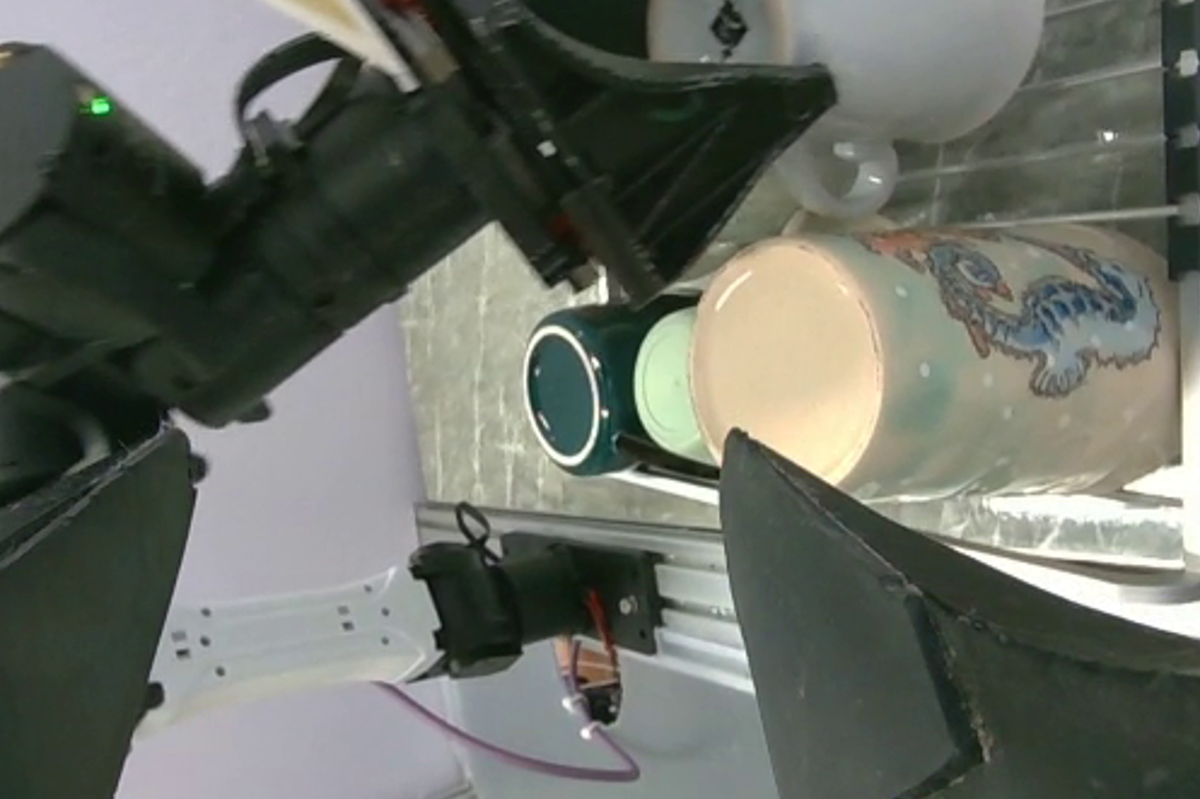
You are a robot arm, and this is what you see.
Turn this photo 90° to the right: does the cream mug at <918, 365> end up above or below the dark teal mug at <580, 353>?
Answer: below
If this photo were rotated a quarter turn counterclockwise, would the dark teal mug at <580, 353> end up above or below the cream mug at <918, 365>?
Answer: below
